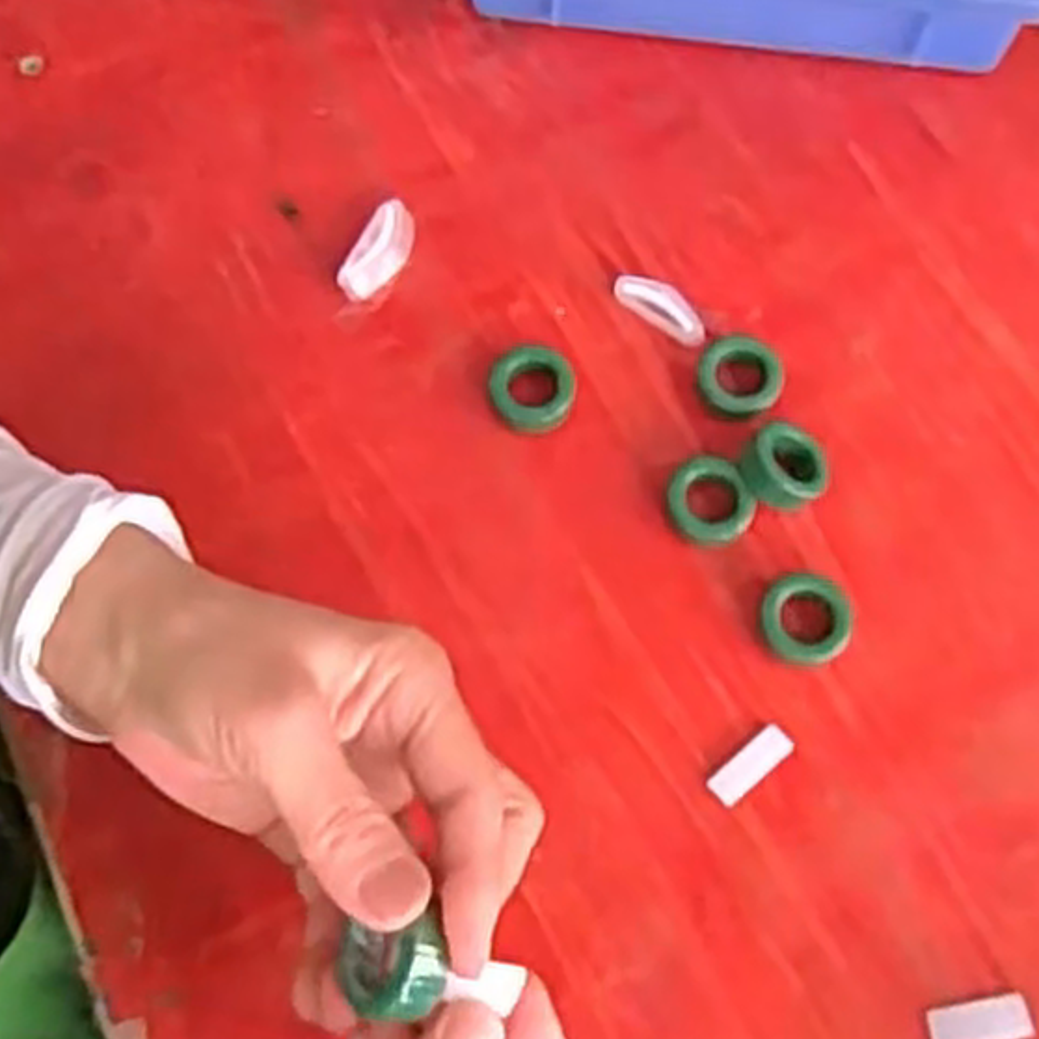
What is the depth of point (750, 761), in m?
0.447
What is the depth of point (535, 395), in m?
0.495
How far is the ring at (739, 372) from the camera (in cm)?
50.2
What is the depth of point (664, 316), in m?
0.506
